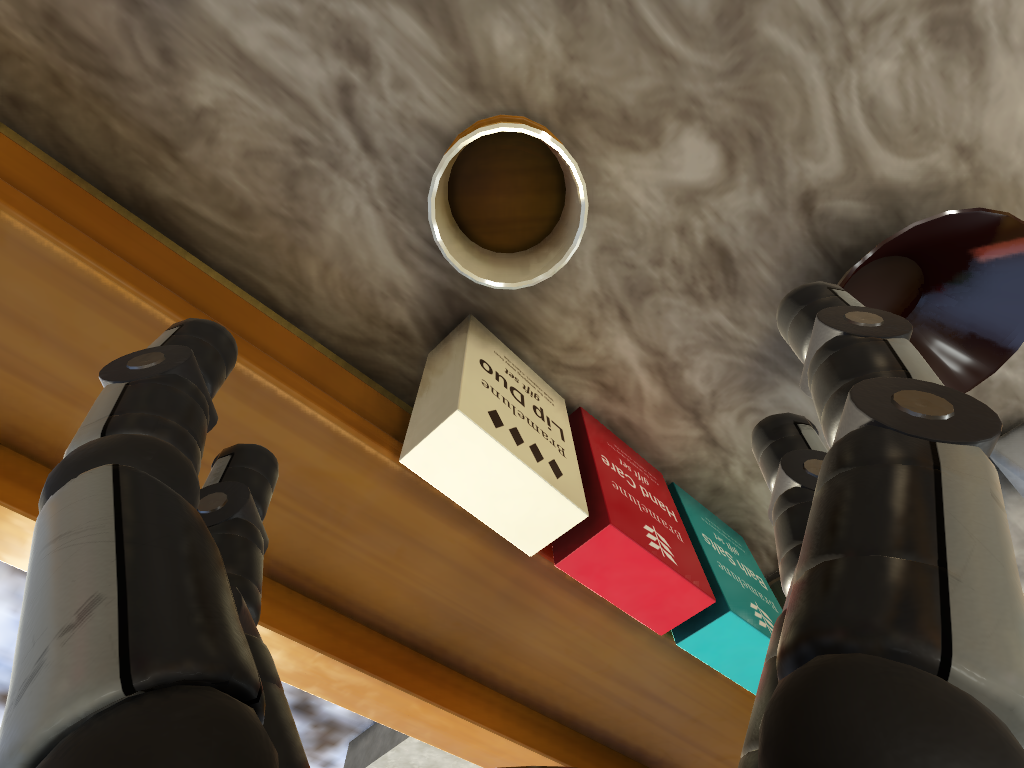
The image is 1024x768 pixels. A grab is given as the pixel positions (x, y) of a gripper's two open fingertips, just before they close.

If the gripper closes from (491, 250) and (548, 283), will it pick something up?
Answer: No

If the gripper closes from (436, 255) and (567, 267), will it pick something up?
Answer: Yes

